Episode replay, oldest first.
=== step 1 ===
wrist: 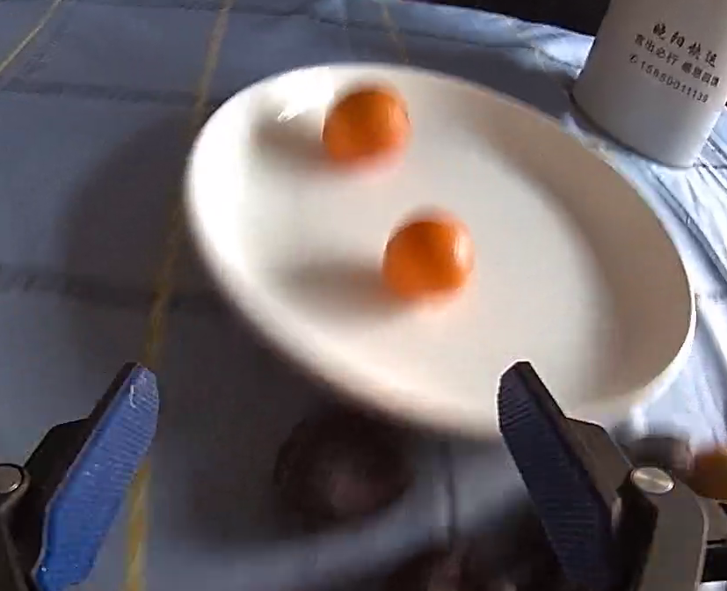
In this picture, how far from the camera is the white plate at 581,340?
24.2 centimetres.

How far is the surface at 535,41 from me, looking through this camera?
52.3 centimetres.

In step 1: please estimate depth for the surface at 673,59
35.3 centimetres.

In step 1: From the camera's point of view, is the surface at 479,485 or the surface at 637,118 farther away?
The surface at 637,118.

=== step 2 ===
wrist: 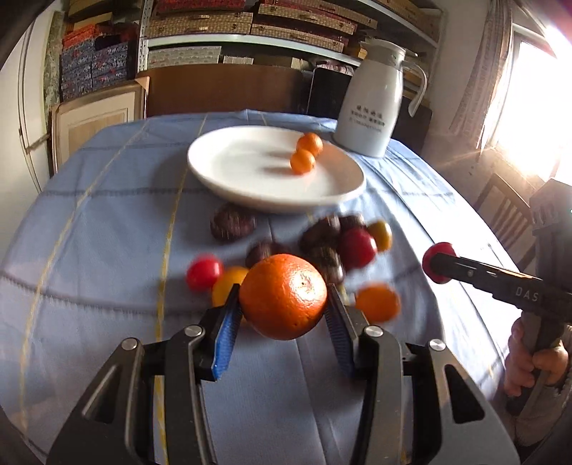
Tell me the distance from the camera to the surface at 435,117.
113.4 centimetres.

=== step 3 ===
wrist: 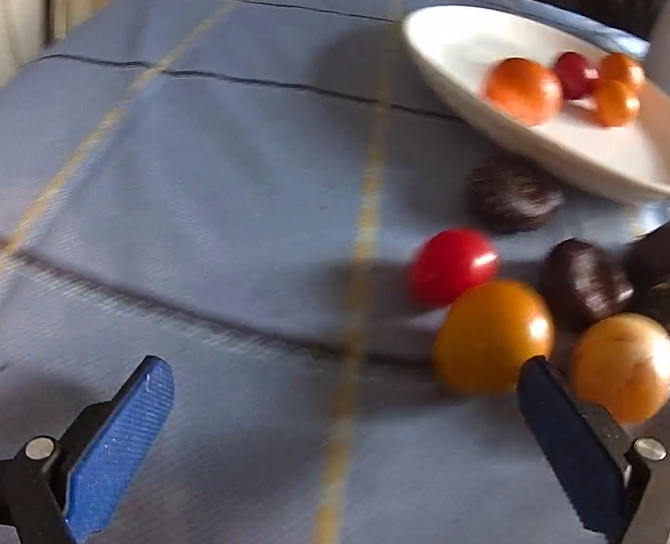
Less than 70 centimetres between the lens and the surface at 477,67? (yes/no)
Yes.

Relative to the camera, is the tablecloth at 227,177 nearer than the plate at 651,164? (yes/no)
Yes.

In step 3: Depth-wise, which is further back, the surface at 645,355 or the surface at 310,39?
The surface at 310,39.

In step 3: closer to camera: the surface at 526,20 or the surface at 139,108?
The surface at 139,108.

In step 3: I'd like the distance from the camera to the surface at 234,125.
21.5 centimetres.

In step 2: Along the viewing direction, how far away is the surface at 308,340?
15.4 centimetres.

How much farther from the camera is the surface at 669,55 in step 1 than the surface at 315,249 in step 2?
16.5 centimetres.

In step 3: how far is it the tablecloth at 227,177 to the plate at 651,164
28.8 centimetres.

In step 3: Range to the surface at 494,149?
22.6 centimetres.

